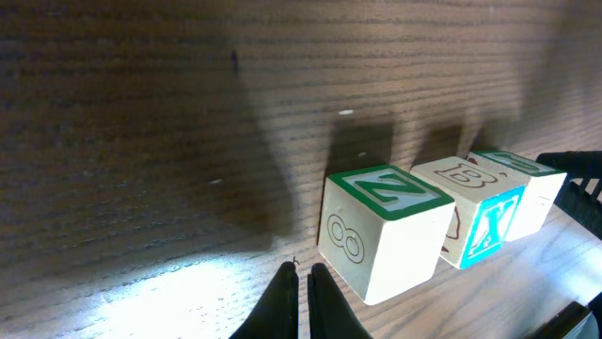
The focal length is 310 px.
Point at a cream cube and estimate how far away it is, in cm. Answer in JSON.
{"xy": [388, 212], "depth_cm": 8.3}
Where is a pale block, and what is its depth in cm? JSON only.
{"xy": [542, 178], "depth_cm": 11.9}
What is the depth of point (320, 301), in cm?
6.8
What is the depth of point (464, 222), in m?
0.104
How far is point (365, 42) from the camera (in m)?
0.090
